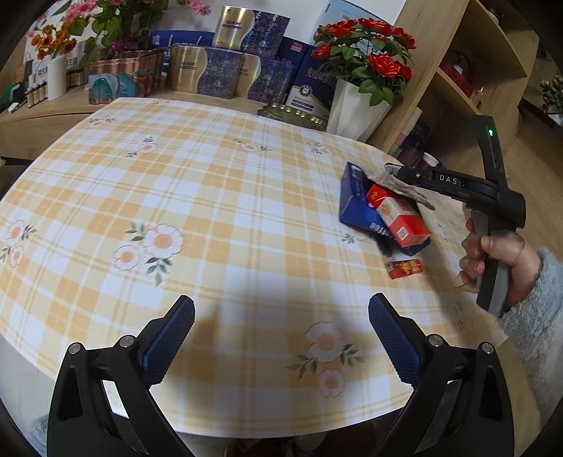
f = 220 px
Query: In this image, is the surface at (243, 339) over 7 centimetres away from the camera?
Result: yes
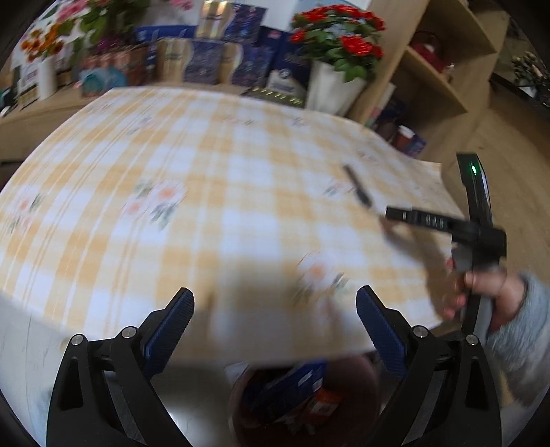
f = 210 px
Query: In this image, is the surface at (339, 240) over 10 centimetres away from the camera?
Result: yes
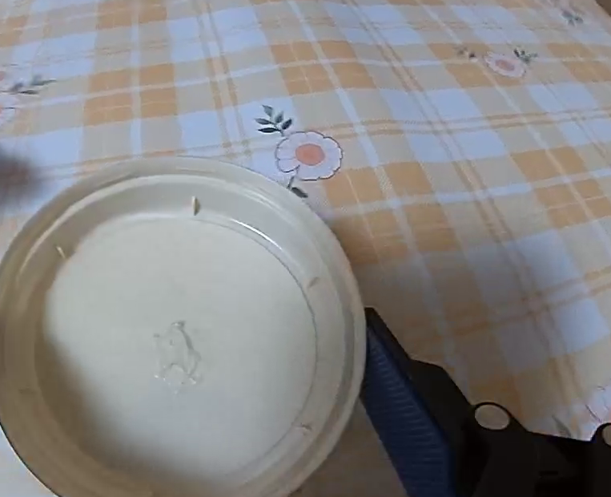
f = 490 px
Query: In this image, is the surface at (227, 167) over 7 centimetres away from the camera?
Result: yes
